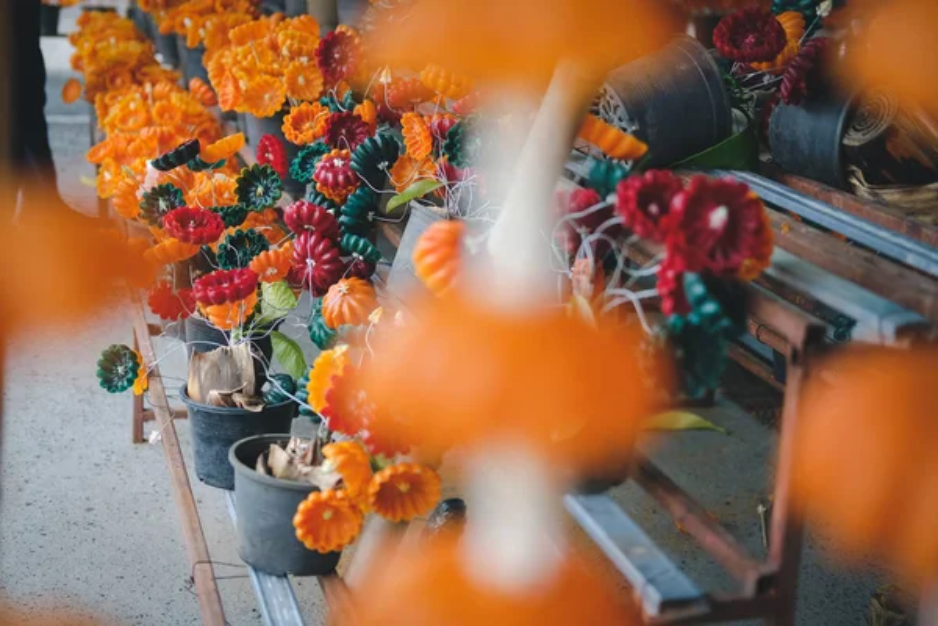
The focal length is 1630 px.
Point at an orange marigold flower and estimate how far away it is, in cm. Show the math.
Position in the image: (404, 492)
Endpoints: (368, 498), (440, 484)
Apparent span = sqrt((440 - 368)^2 + (498 - 484)^2) = 73 px
Physical span ≈ 7.7 cm
Depth = focal length * physical span / apparent span = 1630 * 7.7 / 73 = 171.9 cm
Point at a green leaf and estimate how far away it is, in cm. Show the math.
Position in the image: (680, 423)
Endpoints: (646, 420), (726, 429)
Apparent span = sqrt((726 - 646)^2 + (429 - 420)^2) = 81 px
Physical span ≈ 8.1 cm
Depth = focal length * physical span / apparent span = 1630 * 8.1 / 81 = 163.0 cm
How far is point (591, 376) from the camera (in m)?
1.563
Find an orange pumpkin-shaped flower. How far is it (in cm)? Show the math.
Position in the image: (440, 255)
Endpoints: (432, 290), (447, 219)
Apparent span = sqrt((447 - 432)^2 + (290 - 219)^2) = 73 px
Physical span ≈ 7.1 cm
Depth = focal length * physical span / apparent span = 1630 * 7.1 / 73 = 158.5 cm
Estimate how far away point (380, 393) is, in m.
1.681
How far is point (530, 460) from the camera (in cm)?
159.5
